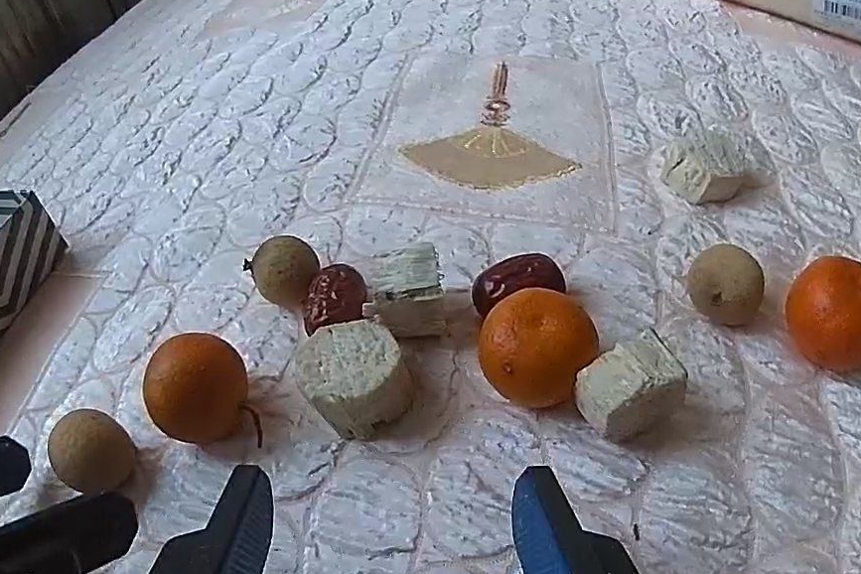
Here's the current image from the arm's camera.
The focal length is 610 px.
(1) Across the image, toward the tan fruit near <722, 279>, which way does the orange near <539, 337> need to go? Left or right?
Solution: right
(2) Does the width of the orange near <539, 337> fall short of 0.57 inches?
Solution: no
